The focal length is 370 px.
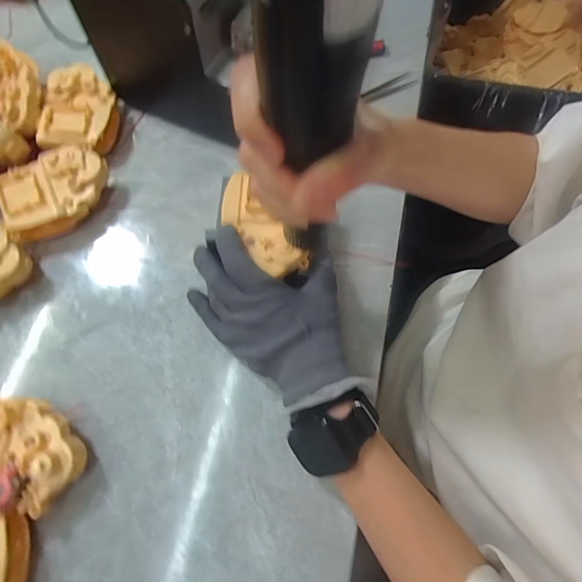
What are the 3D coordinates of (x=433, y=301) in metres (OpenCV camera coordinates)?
(0.166, 0.012, 0.434)

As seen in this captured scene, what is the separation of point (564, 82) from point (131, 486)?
81.2 cm

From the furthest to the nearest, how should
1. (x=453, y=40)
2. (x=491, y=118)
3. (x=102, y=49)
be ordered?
(x=453, y=40) > (x=491, y=118) > (x=102, y=49)

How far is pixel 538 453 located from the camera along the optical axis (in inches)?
8.75

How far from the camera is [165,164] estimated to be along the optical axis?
0.393 meters

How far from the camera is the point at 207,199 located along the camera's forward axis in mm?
383

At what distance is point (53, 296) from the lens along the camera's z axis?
342mm

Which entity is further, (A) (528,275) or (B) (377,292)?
(B) (377,292)

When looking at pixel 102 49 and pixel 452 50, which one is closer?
pixel 102 49

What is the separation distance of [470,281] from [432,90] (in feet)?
1.020

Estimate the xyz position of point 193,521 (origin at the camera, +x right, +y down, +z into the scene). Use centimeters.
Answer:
(-7.3, 17.3, 27.8)

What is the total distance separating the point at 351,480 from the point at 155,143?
375mm

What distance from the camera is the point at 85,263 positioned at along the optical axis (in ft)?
1.178

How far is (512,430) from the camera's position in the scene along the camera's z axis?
0.248 metres

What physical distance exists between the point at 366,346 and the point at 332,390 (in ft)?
0.275

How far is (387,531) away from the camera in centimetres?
24.6

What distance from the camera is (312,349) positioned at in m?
0.276

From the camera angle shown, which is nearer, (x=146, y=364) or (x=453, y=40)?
(x=146, y=364)

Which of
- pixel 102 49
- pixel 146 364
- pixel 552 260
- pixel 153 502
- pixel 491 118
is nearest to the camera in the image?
pixel 552 260

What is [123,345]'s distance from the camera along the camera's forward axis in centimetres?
32.9

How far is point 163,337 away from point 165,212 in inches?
5.18

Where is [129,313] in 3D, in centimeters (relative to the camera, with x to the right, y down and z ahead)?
(-14.8, 2.0, 34.1)

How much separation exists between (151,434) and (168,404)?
26mm
